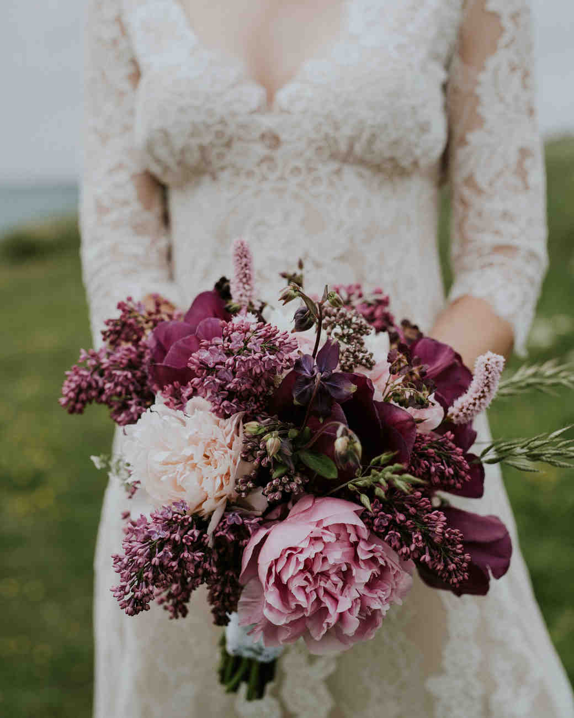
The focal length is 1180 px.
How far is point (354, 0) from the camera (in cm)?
112.1
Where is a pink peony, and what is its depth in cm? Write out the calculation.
Location: (319, 578)
Edges: (242, 594), (411, 562)
Size in pixels = √((411 − 242)² + (594 − 562)²) = 172 px
Physical size ≈ 11.0 cm
Depth = focal length × physical size / size in pixels = 1180 × 11.0 / 172 = 75.5 cm
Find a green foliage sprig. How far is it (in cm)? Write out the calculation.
Location: (380, 480)
Edges: (327, 495), (423, 479)
Size in pixels = √((423 − 327)² + (495 − 479)²) = 97 px
Physical size ≈ 6.1 cm
Depth = focal length × physical size / size in pixels = 1180 × 6.1 / 97 = 74.2 cm
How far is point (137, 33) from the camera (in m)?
1.138
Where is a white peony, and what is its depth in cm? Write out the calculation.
Location: (187, 457)
Edges: (127, 426), (234, 481)
Size in pixels = √((234 − 127)² + (481 − 426)²) = 120 px
Physical size ≈ 7.9 cm
Depth = focal length × physical size / size in pixels = 1180 × 7.9 / 120 = 77.7 cm
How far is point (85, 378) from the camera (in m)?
0.856
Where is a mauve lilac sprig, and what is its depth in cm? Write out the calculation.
Location: (181, 561)
Edges: (118, 573), (258, 527)
Size in pixels = √((258 − 118)² + (573 − 527)²) = 147 px
Physical size ≈ 9.3 cm
Depth = focal length × physical size / size in pixels = 1180 × 9.3 / 147 = 74.7 cm
